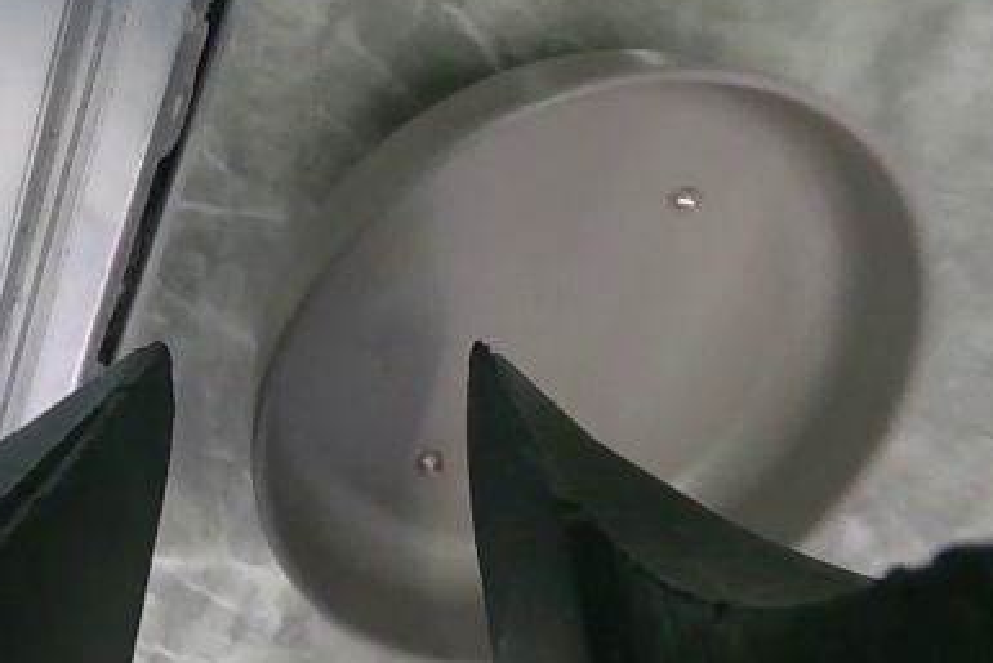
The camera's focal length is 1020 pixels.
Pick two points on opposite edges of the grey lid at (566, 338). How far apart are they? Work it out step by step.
True size ≈ 11.0 cm
Edges: (250, 460), (912, 207)
Size in the image = √((912 - 250)² + (460 - 207)²) = 709 px
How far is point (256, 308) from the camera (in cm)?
19.0
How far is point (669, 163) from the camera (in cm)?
16.5
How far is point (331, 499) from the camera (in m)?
0.177
